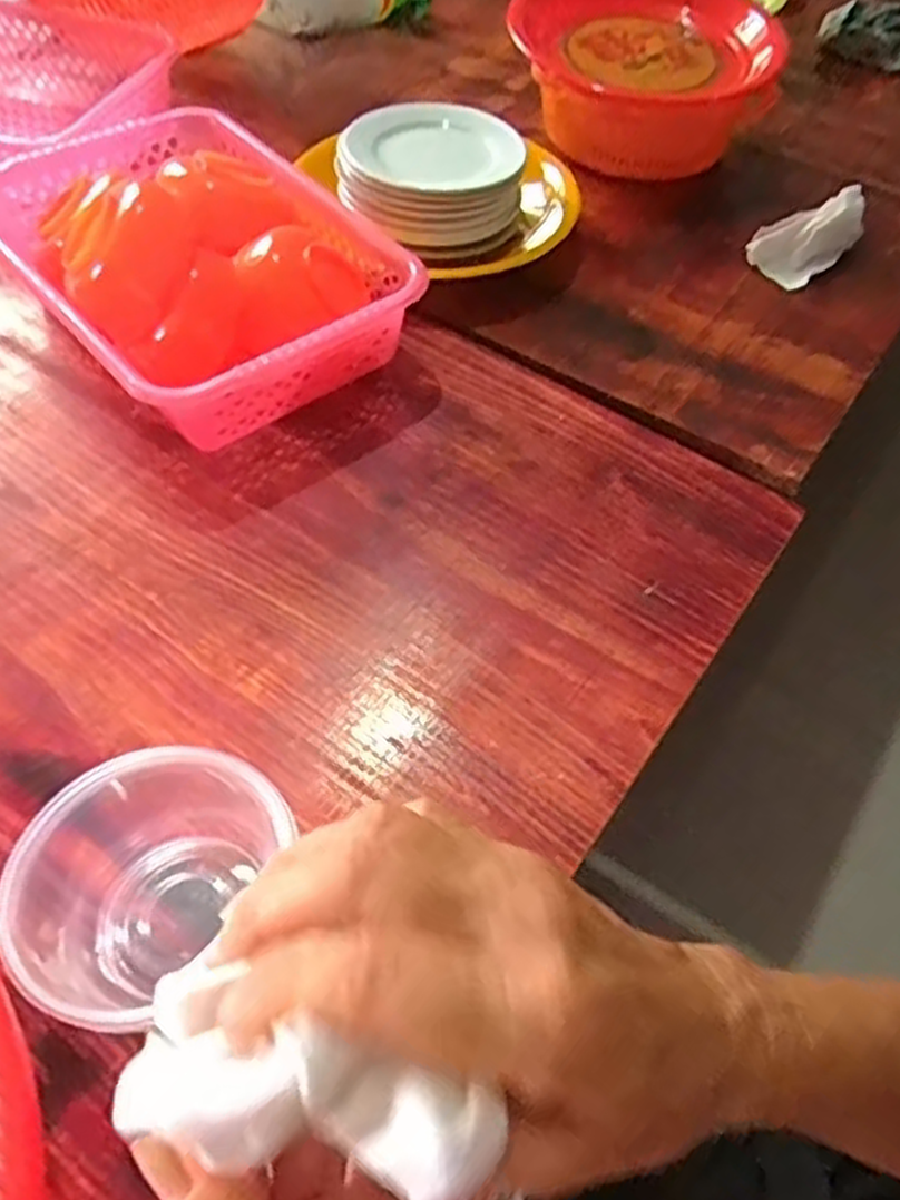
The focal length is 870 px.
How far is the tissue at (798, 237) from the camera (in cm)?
75.1
